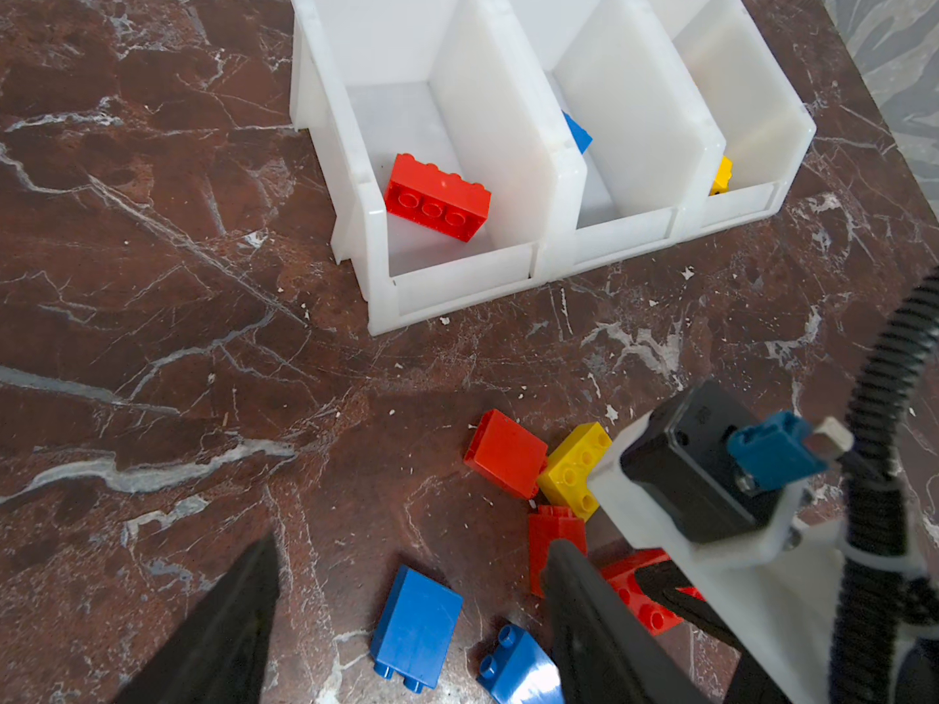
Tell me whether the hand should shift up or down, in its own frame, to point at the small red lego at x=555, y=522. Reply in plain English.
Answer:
Move down.
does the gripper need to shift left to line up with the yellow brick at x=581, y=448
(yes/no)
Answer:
no
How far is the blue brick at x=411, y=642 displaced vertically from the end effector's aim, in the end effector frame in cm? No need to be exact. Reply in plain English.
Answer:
Go 13cm down.
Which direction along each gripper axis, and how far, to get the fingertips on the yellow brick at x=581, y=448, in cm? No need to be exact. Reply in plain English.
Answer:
The gripper should go 10cm right, 10cm down and 14cm forward.
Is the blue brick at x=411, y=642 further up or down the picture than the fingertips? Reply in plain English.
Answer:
The blue brick at x=411, y=642 is further down in the picture.
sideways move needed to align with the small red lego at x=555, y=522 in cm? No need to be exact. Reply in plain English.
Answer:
Close to 8cm right.
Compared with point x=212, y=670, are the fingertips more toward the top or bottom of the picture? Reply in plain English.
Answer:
The fingertips are nearer the top of the picture than point x=212, y=670.
